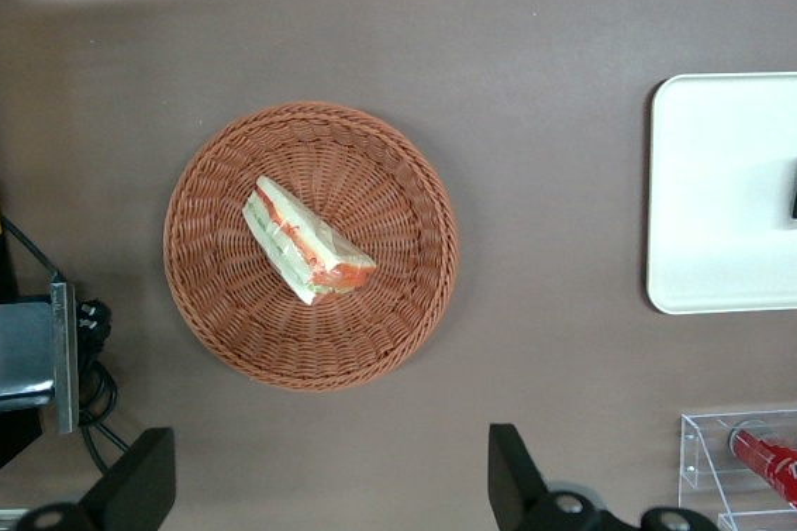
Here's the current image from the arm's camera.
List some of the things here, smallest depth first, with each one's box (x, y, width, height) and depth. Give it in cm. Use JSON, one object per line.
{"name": "wrapped sandwich", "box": [242, 176, 134, 130], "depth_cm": 47.7}
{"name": "round wicker basket", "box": [163, 101, 295, 289], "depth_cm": 57.3}

